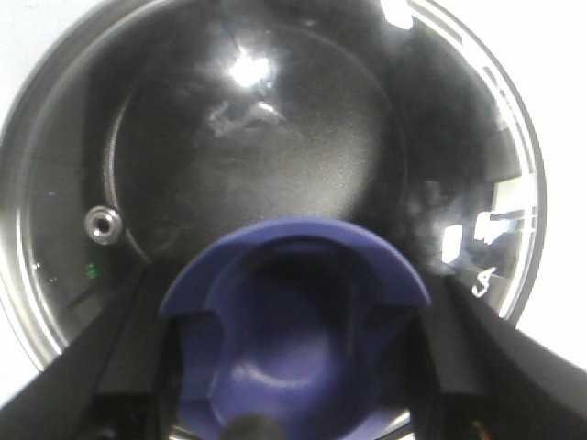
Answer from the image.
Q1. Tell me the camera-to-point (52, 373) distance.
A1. 7.6 cm

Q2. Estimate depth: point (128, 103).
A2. 19.8 cm

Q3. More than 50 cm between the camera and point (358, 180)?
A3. No

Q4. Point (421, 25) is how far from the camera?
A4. 19.1 cm

